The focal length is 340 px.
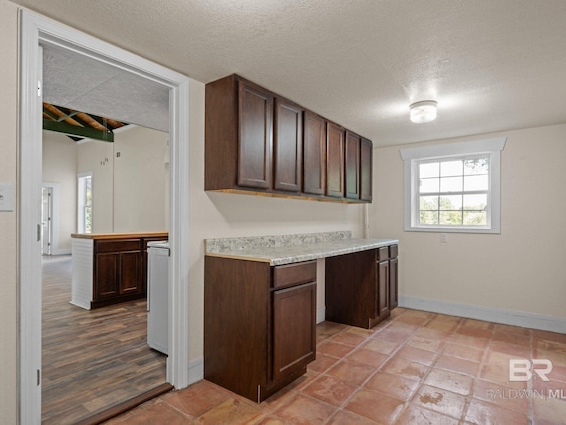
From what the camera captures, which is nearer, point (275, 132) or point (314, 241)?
point (275, 132)

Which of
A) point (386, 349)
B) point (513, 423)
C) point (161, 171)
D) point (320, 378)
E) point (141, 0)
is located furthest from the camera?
point (161, 171)

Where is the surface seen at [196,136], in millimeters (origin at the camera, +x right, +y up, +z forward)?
(-663, 588, 2624)

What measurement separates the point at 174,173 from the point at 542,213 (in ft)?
12.8

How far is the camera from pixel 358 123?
3747 millimetres

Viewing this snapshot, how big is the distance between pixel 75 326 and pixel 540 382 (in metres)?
4.42

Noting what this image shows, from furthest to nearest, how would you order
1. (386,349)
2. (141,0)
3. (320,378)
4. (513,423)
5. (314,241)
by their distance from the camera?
1. (314,241)
2. (386,349)
3. (320,378)
4. (513,423)
5. (141,0)

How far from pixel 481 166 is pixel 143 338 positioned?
4.38 metres

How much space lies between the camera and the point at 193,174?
258 cm

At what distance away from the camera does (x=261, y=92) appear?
107 inches

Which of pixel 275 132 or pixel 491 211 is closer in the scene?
pixel 275 132

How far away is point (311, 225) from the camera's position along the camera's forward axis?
12.9ft

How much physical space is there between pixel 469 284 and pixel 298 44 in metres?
3.61

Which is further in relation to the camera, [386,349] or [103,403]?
[386,349]

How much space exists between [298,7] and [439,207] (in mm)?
3611

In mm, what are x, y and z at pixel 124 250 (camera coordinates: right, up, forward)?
(-2242, -542, 4830)

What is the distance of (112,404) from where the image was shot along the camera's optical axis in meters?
2.24

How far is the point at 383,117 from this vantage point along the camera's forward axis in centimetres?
352

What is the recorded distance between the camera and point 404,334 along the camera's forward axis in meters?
3.55

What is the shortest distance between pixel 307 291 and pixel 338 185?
1.54 meters

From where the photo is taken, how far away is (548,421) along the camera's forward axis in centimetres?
203

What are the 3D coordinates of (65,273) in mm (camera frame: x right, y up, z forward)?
(-4470, -1260, 7054)

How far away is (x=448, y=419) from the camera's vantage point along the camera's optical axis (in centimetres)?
204
